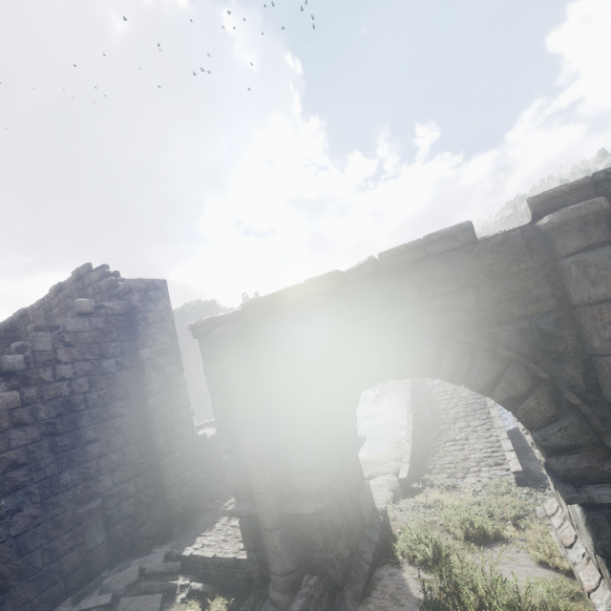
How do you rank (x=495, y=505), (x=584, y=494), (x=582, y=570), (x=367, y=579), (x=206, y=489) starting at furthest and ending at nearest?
(x=206, y=489) → (x=495, y=505) → (x=367, y=579) → (x=582, y=570) → (x=584, y=494)

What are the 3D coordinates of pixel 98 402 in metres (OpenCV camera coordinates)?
(-5.45, 2.55, 8.05)

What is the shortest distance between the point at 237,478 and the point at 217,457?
5131 millimetres

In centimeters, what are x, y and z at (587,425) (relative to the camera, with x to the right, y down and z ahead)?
(360, 153, 389)

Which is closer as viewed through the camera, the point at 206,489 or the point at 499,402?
the point at 499,402

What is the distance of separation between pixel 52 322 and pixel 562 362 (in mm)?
15897

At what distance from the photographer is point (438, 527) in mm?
7570

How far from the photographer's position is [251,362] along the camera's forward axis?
5.93 m

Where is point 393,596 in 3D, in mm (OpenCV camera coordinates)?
(1532, 5044, 5301)

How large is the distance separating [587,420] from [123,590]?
28.9ft

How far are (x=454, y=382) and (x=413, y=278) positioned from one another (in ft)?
5.45

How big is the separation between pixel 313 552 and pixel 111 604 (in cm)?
405

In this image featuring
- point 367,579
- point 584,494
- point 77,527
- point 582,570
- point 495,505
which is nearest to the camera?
point 584,494

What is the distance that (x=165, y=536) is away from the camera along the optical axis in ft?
27.9

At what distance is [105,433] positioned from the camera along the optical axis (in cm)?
798

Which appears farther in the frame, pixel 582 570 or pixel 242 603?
pixel 242 603

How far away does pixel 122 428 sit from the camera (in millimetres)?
8352

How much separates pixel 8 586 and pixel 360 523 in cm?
694

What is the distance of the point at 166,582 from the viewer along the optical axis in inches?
245

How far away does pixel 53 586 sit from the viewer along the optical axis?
639 cm

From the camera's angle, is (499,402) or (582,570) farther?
(582,570)

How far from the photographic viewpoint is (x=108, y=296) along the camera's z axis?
9.92 metres

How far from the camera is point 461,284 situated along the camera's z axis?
4492mm
